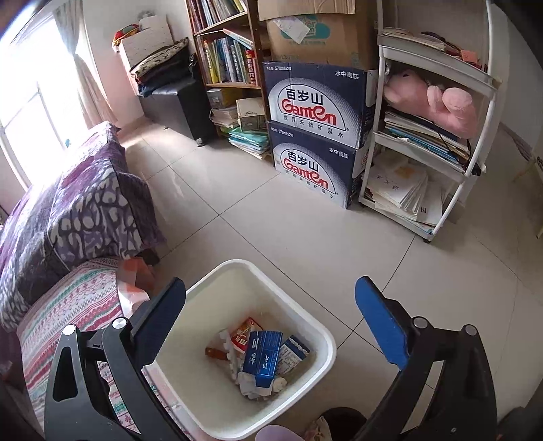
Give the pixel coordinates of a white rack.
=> <434, 142>
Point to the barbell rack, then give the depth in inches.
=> Not visible.
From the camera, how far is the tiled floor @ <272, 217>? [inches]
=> 29.2
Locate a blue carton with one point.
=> <263, 360>
